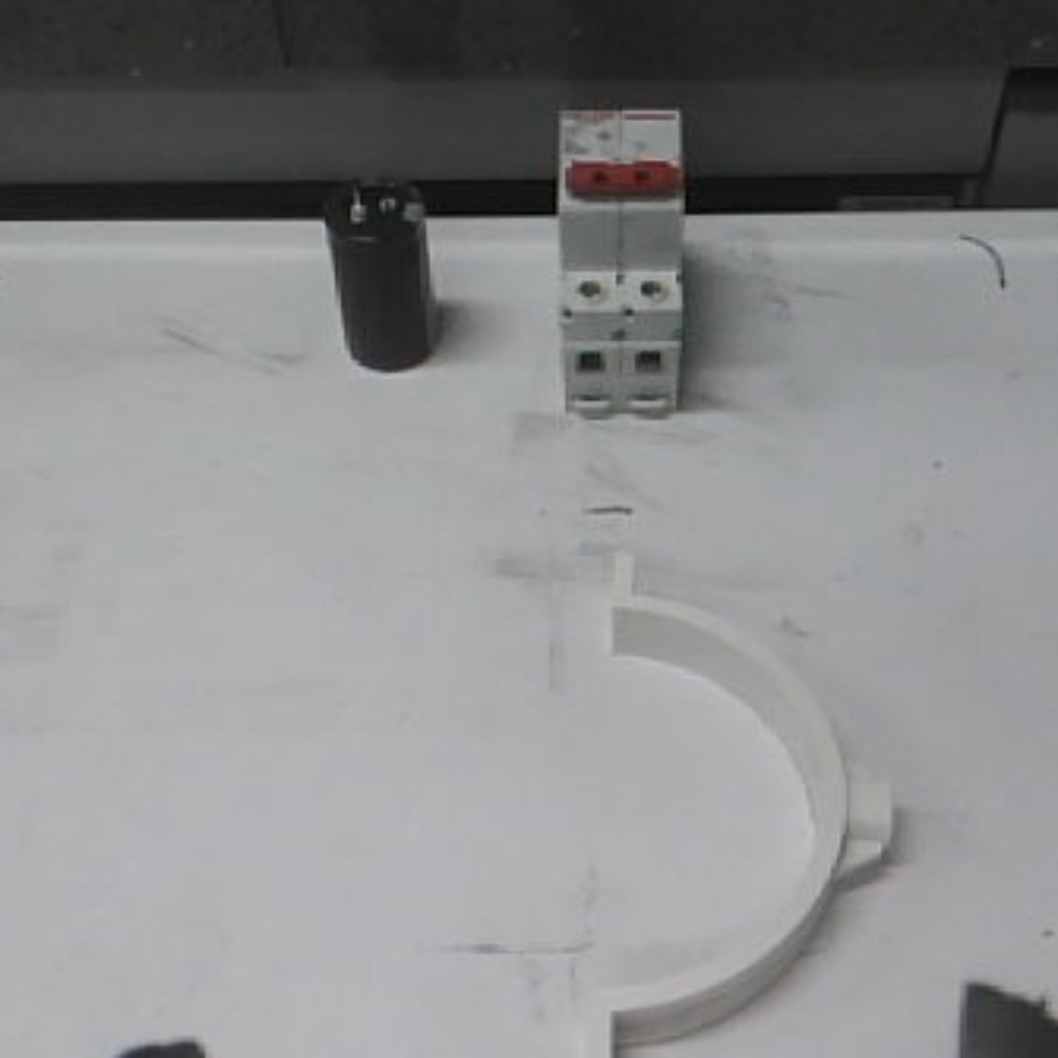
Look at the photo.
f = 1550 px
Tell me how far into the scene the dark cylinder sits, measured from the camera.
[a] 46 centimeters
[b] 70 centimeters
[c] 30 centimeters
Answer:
[a]
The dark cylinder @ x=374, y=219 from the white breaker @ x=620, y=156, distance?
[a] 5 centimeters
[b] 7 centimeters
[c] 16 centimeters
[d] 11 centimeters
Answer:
[b]
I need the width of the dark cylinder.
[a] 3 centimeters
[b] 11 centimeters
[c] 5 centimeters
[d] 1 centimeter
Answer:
[a]
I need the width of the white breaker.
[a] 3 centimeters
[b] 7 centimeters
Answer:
[a]
